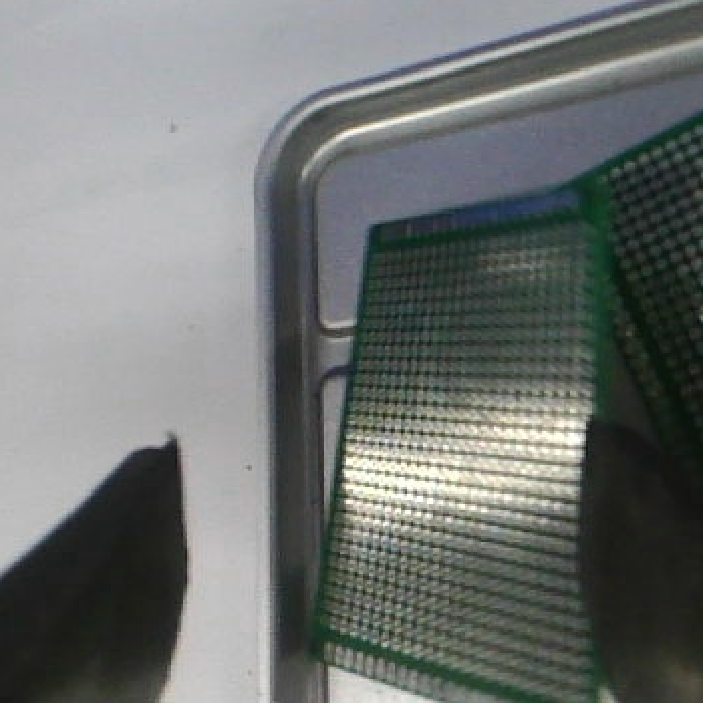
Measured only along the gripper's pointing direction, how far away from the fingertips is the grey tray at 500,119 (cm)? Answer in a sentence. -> Looking down the gripper's axis, the fingertips are behind the grey tray at 500,119 by 8.7 centimeters.
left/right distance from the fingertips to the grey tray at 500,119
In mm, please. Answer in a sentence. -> Relative to the jaws, the side-to-side position of the grey tray at 500,119 is 23 millimeters right.
